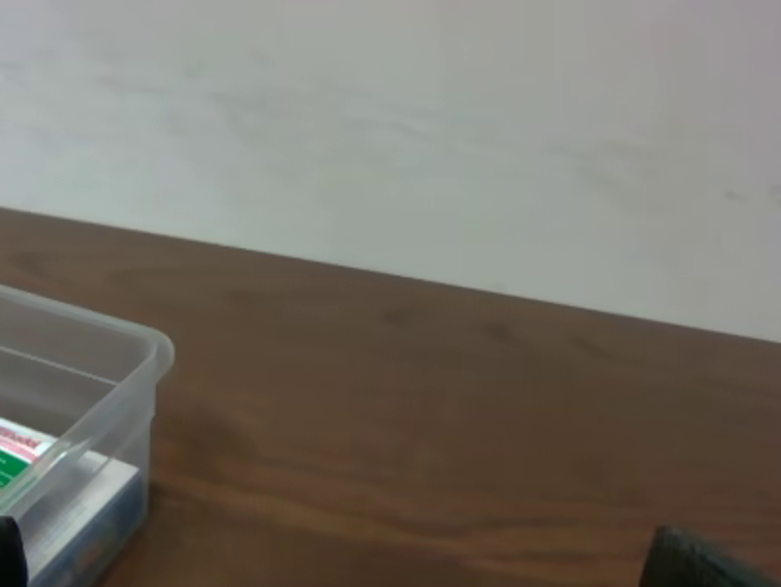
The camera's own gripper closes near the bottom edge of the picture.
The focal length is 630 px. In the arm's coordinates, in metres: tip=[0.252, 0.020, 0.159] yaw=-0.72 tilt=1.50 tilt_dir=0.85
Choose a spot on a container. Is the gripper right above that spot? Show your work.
Container: pixel (41, 362)
Spot straight below the gripper: below the image
Offset right in the image ≈ -0.143 m
Offset up in the image ≈ 0.203 m
Image right, in the arm's axes = (cos(yaw), sin(yaw)) = (cos(-0.72), sin(-0.72)) = (0.752, -0.659)
Image up, in the arm's axes = (-sin(yaw), cos(yaw)) = (0.659, 0.752)
Move = offset right × image right + offset up × image up = -0.143 × (0.752, -0.659) + 0.203 × (0.659, 0.752) = (0.026, 0.247) m
New position = tip + move = (0.252, 0.020) + (0.026, 0.247) = (0.278, 0.267) m
Length of the move = √(0.026² + 0.247²) = 0.248 m
Lined up (within 0.02 m)? 0.248 ≥ 0.02, so no
